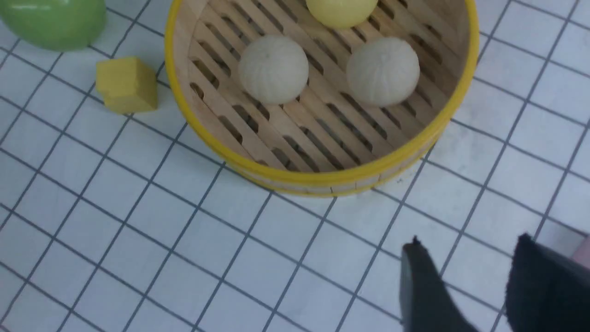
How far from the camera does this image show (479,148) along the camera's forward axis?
333mm

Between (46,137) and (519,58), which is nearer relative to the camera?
(519,58)

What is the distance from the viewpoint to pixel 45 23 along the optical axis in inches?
14.11

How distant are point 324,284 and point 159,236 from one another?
0.15 m

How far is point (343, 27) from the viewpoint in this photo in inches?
13.48

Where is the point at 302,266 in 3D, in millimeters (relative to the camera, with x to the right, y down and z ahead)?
(-1, 74, 334)

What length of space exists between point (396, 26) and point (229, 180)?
0.625 ft

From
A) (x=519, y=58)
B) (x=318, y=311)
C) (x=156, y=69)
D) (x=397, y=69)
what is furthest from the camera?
(x=156, y=69)

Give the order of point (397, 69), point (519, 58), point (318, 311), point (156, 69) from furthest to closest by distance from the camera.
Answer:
1. point (156, 69)
2. point (519, 58)
3. point (318, 311)
4. point (397, 69)

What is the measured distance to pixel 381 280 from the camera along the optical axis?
320 mm

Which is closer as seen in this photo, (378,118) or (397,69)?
(397,69)

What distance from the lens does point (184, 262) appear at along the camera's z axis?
0.35 metres

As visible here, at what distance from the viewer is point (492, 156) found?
1.082 ft

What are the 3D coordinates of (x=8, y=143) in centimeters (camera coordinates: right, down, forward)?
(-28.8, -2.9, 40.9)

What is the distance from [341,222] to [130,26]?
29.0 centimetres

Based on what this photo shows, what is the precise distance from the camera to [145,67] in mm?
369

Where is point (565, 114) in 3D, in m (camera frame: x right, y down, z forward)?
(0.205, -0.047, 0.329)

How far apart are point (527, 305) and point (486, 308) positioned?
225mm

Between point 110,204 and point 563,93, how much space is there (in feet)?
1.29

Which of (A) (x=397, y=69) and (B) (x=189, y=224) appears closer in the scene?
(A) (x=397, y=69)

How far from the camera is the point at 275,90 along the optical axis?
12.22 inches

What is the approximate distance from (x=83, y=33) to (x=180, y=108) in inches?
6.21

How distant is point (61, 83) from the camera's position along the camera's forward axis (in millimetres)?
422
